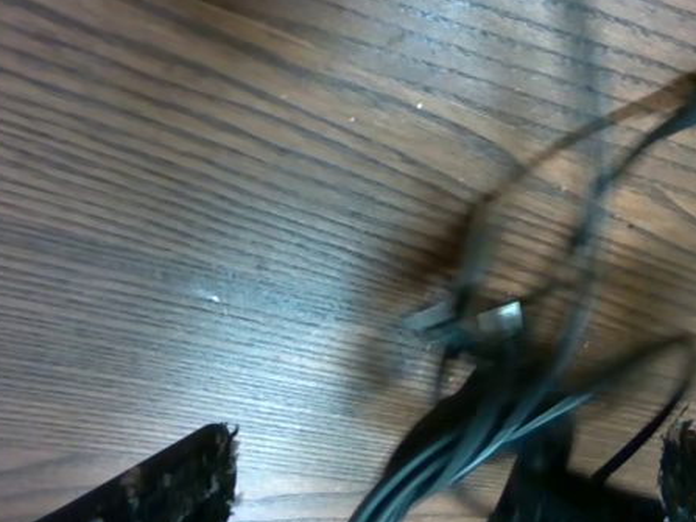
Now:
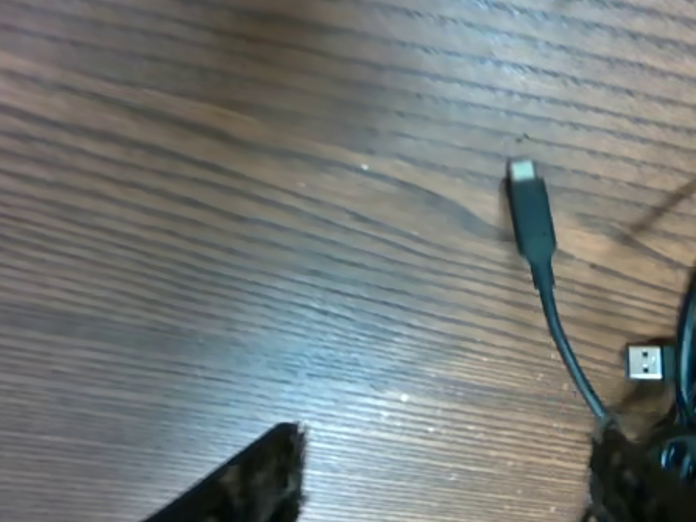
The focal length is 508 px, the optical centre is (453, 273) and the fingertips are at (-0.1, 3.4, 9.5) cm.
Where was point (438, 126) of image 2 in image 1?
[500, 69]
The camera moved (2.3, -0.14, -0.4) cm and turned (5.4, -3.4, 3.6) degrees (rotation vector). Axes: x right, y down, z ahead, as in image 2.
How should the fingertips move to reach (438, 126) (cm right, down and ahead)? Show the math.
Same point in image 1: (500, 69)
Lens distortion: small
Without the rotation = (500, 69) rotated by (-5.4, 3.4, -3.6) degrees = (517, 118)
Shift in x = 517 - 438 = 79 px
Pixels from centre = 517 - 453 = 64 px
Depth = (focal length * move right - pixels from centre * move ahead) / shift = (508 * 2.3 - 64 * (-0.4)) / 79 = (1168.4 - (-25.6)) / 79 = 1194 / 79 = 15.1 cm
Right of the camera = (x - centre x) * depth / focal length = (438 - 453) * 15.1 / 508 = -0.4 cm
Down from the camera = (y - centre y) * depth / focal length = (126 - 273) * 15.1 / 508 = -4.4 cm
Offset = (right, down, depth) - fingertips = (-0.4, -4.4, 15.1) - (-0.1, 3.4, 9.5) = (-0.3, -7.8, 5.6) cm
Would closing now pinch that exact spot? no
